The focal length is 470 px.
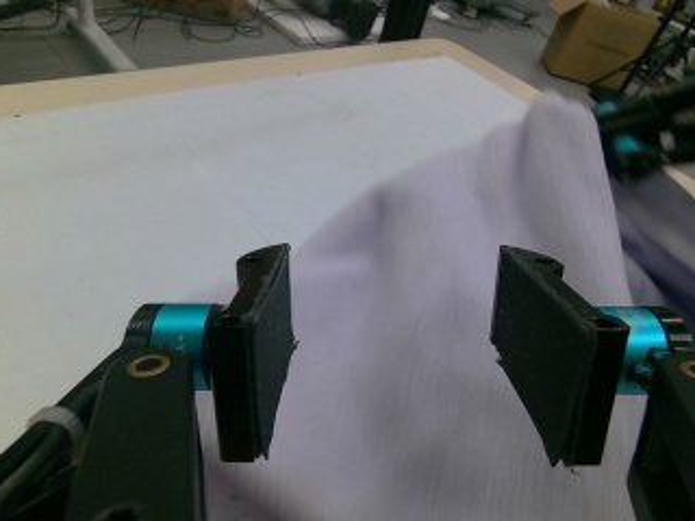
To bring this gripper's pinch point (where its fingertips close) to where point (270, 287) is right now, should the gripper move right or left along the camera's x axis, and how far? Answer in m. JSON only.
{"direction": "left", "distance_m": 0.024}

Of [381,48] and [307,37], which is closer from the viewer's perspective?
[381,48]

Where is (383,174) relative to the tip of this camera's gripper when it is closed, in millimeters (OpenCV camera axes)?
(14, -63, 192)

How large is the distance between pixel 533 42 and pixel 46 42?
2542 millimetres

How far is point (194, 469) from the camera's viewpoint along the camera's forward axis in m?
0.052

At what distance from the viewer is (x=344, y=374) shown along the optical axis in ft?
0.601

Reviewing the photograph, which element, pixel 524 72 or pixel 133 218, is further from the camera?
pixel 524 72

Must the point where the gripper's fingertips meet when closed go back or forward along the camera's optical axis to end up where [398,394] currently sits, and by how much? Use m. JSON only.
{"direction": "forward", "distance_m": 0.063}

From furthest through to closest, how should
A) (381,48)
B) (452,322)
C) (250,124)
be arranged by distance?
1. (381,48)
2. (250,124)
3. (452,322)

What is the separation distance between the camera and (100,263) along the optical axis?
0.679 ft

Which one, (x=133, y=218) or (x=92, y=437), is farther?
(x=133, y=218)

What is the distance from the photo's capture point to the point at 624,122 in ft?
0.669

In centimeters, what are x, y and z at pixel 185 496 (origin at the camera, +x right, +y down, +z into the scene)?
(-1.7, 2.4, 4.8)

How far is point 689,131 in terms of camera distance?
0.609 feet

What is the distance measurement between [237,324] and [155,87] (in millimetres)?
323

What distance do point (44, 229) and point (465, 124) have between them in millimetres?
307

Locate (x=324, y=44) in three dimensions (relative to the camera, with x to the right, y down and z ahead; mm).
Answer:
(-101, -965, 2100)

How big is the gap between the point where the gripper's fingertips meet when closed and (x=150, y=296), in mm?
128

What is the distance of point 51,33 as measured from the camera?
5.402 ft

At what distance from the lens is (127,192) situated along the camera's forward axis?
0.242m

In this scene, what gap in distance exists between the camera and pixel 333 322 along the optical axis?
0.650 feet

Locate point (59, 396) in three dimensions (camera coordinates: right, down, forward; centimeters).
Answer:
(-10.0, 4.7, 16.3)

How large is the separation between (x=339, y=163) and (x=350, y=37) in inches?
84.70

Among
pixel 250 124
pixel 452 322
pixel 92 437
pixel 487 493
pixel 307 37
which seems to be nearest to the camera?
pixel 92 437

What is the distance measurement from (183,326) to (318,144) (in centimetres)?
25.3

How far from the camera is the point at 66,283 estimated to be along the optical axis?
0.196 meters
